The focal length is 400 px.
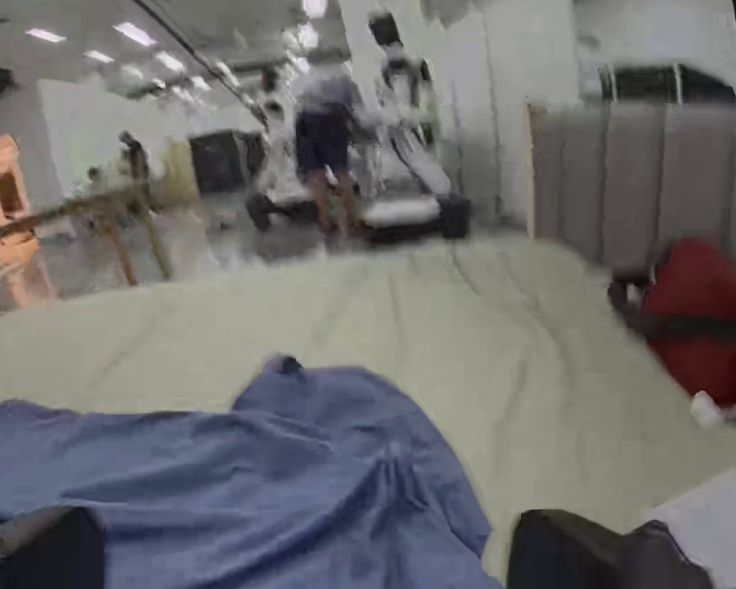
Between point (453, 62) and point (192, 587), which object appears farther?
point (453, 62)

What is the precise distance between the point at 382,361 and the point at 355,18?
5.954 m

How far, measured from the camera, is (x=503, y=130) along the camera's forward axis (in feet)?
9.753

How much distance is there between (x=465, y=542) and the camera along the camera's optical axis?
263mm

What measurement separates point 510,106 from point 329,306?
279.2 centimetres

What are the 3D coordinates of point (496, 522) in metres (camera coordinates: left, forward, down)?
(-0.114, 0.289, 0.185)

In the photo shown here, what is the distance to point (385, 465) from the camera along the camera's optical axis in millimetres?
337

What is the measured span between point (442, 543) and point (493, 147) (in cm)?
339.8

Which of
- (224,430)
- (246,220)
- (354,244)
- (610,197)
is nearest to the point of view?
(224,430)

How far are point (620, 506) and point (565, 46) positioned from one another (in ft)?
8.785

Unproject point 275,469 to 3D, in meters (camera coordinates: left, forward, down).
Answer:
(0.086, 0.350, 0.167)

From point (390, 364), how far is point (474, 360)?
11.3 cm

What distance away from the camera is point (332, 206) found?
3.183 metres

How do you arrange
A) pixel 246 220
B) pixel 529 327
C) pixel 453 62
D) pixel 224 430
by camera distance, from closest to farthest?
1. pixel 224 430
2. pixel 529 327
3. pixel 453 62
4. pixel 246 220

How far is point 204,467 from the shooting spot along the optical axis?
345 mm

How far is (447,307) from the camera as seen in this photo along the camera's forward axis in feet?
2.269

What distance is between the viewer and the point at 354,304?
73.9cm

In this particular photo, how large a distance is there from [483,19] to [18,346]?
358.8 cm

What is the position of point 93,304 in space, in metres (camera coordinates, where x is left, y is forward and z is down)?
(0.741, 0.912, 0.013)

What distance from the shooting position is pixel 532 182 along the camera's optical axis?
104.2 centimetres

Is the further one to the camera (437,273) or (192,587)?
(437,273)

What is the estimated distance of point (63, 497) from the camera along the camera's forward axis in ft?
0.953

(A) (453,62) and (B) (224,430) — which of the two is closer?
(B) (224,430)
